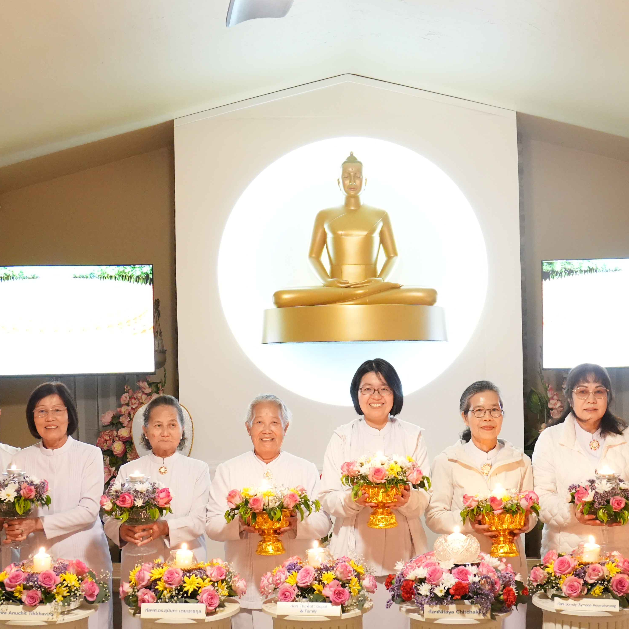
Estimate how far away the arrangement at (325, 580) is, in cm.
322.0
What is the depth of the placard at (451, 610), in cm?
301.3
